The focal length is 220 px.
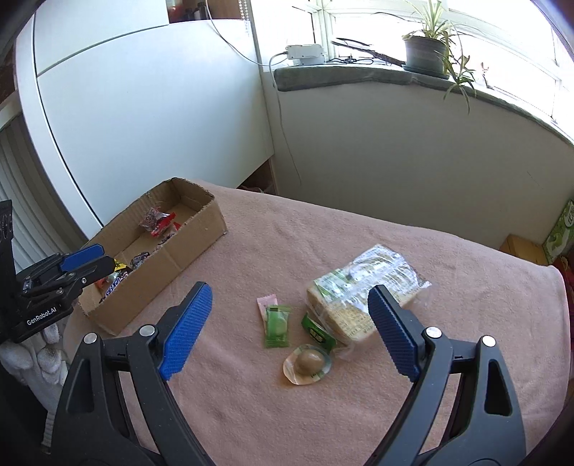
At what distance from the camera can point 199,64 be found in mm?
397

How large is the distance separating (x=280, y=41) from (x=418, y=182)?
693 millimetres

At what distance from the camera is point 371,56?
727 mm

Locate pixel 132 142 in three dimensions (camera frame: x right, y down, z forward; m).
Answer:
(-0.306, -0.164, 0.332)

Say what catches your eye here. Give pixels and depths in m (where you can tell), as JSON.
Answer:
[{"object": "large wrapped pack", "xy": [362, 294], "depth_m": 0.190}, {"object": "cloth-covered table", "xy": [359, 412]}, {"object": "cabinet", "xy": [144, 118], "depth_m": 0.337}, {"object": "potted plant", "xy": [425, 54]}, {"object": "cardboard box", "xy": [169, 258], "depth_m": 0.256}, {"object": "windowsill", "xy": [359, 77], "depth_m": 0.481}]

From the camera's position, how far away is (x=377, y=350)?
18.1 centimetres

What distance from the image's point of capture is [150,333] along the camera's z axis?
2.51 inches

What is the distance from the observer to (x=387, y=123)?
0.526m

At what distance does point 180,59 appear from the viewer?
0.349 meters

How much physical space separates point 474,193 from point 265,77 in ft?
2.502

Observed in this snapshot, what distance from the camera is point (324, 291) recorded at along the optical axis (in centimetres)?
20.7

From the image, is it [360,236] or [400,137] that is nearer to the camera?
[360,236]

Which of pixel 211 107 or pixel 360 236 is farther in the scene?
pixel 211 107

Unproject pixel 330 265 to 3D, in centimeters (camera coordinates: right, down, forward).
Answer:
(5.2, 4.7, 26.6)

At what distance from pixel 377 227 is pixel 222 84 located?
525 mm

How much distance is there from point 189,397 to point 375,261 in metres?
0.246

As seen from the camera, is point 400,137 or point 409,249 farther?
point 400,137

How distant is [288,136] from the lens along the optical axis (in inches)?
27.72
